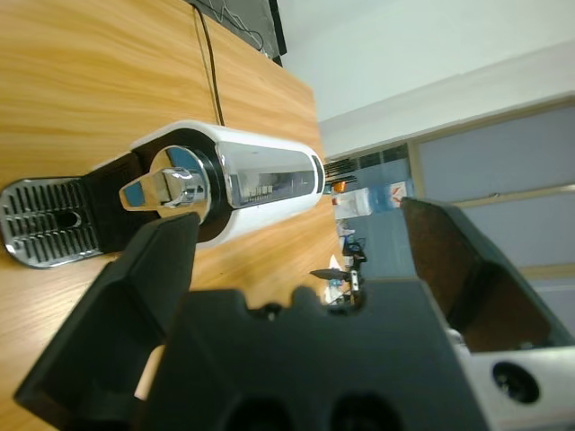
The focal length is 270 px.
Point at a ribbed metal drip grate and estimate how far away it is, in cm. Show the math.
Pixel: (47, 226)
Edges: (34, 179), (57, 265)
Size in the image = √((57 − 34)² + (265 − 179)²) = 89 px
True size ≈ 8.1 cm
Depth = focal length × true size / size in the image = 270 × 8.1 / 89 = 24.6 cm
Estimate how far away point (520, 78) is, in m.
1.41
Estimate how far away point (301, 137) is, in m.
0.88
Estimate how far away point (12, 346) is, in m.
0.23
